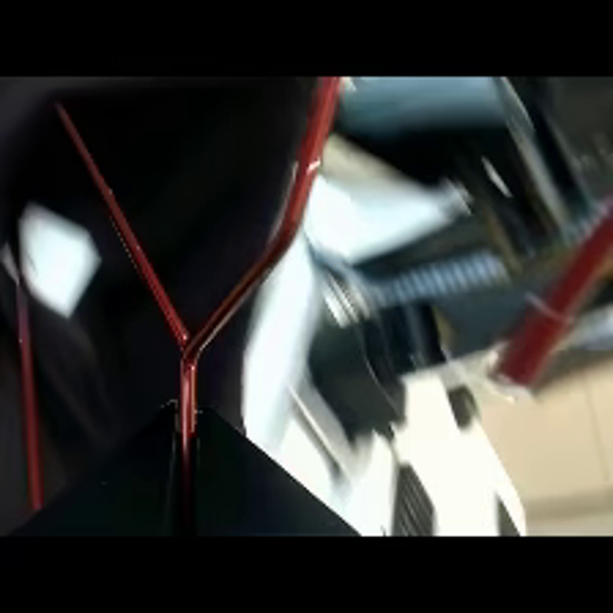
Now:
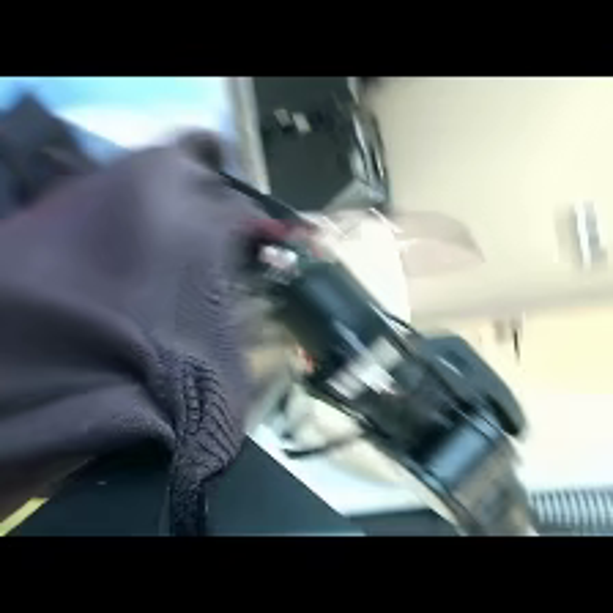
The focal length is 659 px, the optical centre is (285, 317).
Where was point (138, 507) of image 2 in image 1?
on the gripper
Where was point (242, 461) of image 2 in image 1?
on the gripper
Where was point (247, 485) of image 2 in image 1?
on the gripper
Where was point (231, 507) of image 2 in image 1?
on the gripper
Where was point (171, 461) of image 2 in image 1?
on the gripper
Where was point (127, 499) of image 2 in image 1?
on the gripper
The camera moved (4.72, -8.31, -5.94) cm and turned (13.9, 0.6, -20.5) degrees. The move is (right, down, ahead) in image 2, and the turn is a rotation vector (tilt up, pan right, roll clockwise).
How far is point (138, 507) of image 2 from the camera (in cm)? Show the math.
Same point in image 1: it moves with the camera, so can't triangulate
Depth ≈ 10.5 cm
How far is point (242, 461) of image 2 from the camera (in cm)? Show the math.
Same point in image 1: it moves with the camera, so can't triangulate
Depth ≈ 12.3 cm
